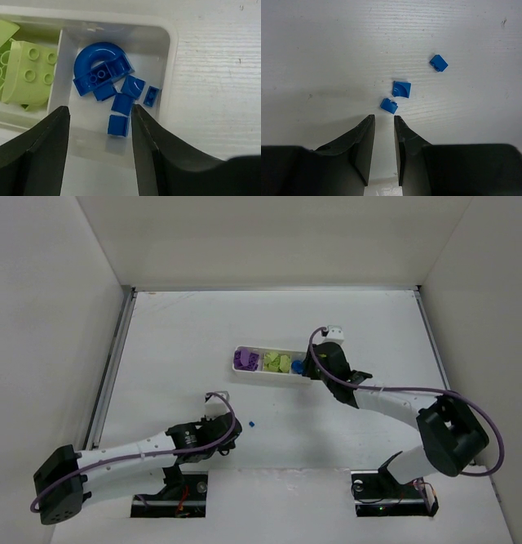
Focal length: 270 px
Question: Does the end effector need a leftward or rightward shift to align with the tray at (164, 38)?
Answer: right

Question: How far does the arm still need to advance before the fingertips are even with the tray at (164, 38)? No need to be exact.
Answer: 55 millimeters

